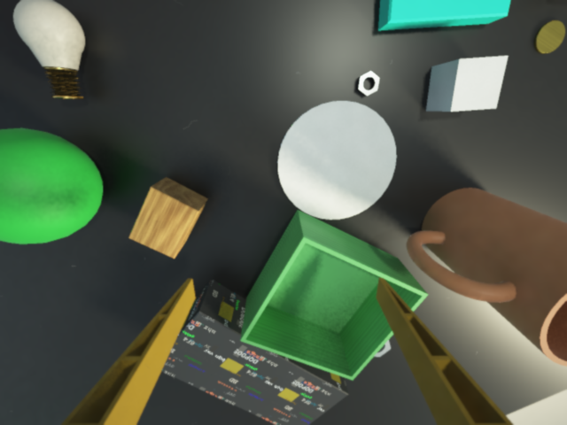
Range to the spot at (x=69, y=265) (m)? Just the number. Answer: 0.227
Looking at this photo, what's the depth of the box at (x=246, y=366) (m)? Just the number. Answer: 0.220
If I'm looking through this camera, how far away is the coaster at (x=337, y=159) (m)? Just the number. Answer: 0.195
Estimate the camera's range to the block at (x=167, y=217). Measure in m. Just the number. Answer: 0.183
How much farther away does the spot at (x=204, y=380) sit than the mug at (x=503, y=257) (m)? Just the number. Answer: 0.079
Estimate how far from the lens the nut at (x=374, y=83) is. Measure in m. Just the number. Answer: 0.176
